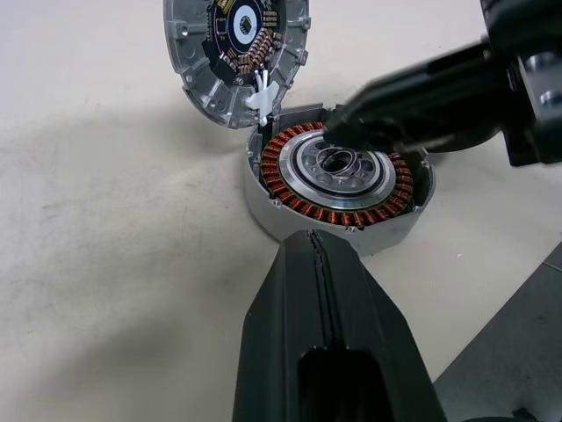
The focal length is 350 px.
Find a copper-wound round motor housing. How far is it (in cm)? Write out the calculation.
Location: (370, 202)
Edges: (246, 149), (414, 223)
Apparent span = √((414 - 246)² + (223 - 149)²) = 184 px
True span ≈ 8.7 cm
Depth = focal length · true span / apparent span = 350 · 8.7 / 184 = 16.5 cm
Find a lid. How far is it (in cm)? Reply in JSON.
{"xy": [239, 53], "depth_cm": 16.0}
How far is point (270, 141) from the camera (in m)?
0.184
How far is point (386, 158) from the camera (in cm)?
17.8
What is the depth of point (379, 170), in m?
0.172
